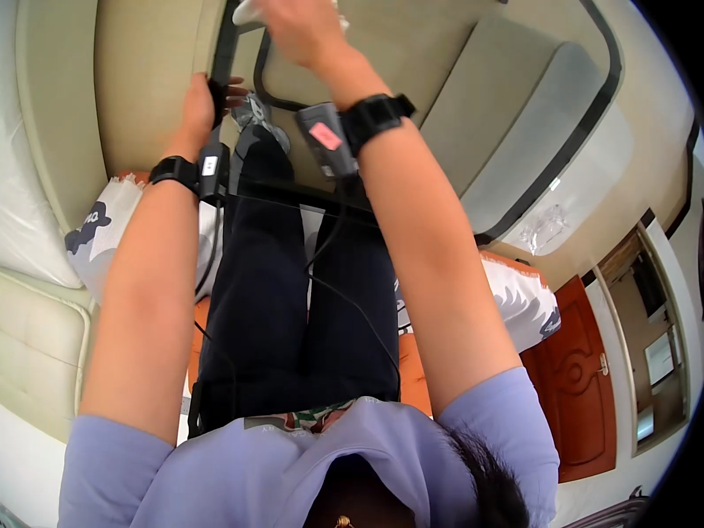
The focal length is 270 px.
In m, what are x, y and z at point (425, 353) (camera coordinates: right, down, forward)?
(0.064, 0.076, 0.217)

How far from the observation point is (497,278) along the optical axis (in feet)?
3.899

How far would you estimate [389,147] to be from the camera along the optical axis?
0.211m

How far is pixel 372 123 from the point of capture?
20.5 cm

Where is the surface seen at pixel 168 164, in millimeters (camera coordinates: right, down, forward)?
(-187, -105, 219)

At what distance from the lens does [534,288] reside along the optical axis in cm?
125.5

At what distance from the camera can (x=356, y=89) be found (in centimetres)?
19.7

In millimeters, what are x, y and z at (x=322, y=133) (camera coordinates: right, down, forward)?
(-21, -108, 204)

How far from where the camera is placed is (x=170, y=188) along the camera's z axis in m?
0.209

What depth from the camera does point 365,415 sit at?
17.7 centimetres

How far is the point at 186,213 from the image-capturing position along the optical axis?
8.70 inches

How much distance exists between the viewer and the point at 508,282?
1197 mm
